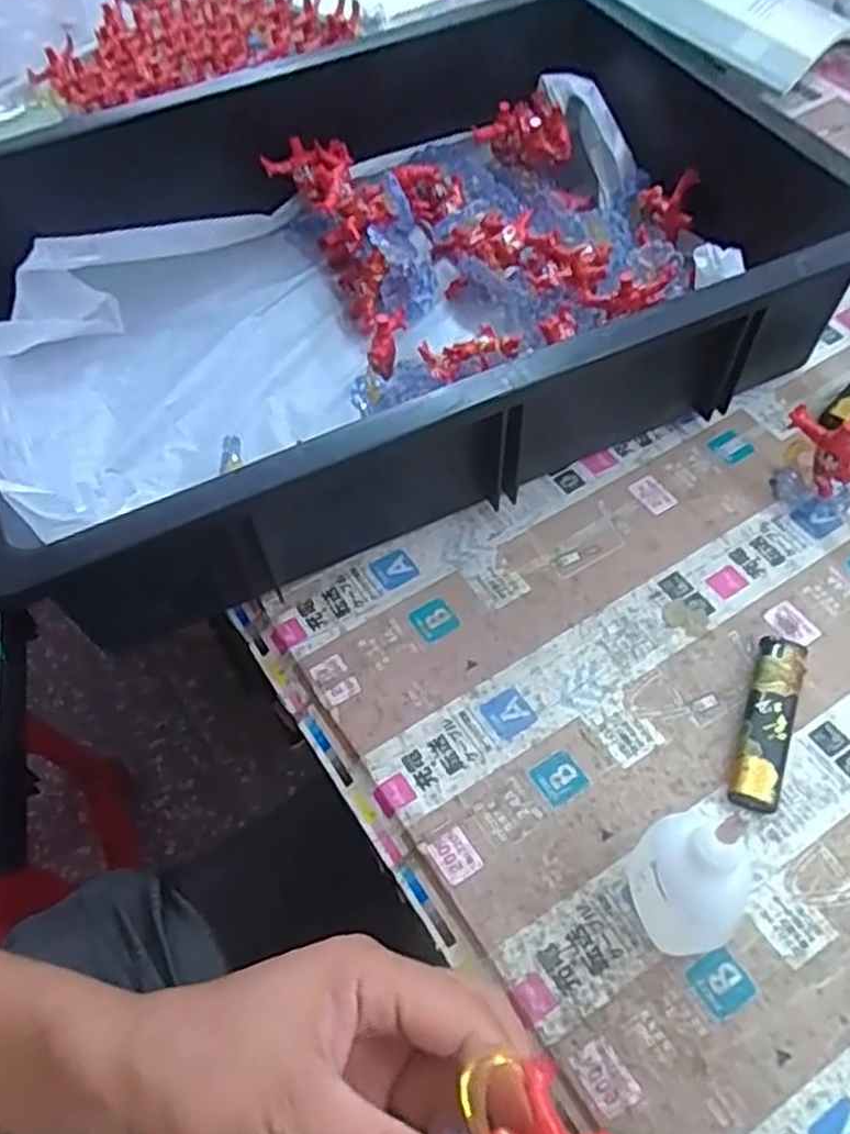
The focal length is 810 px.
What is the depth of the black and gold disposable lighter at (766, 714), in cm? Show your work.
Opposite edges: (784, 638), (748, 811)
Actual span ≈ 7.5 cm
Apparent span = √((784 - 748)² + (811 - 638)²) = 177 px
Distance from the camera = focal length · actual span / apparent span = 810 · 7.5 / 177 = 34.3 cm
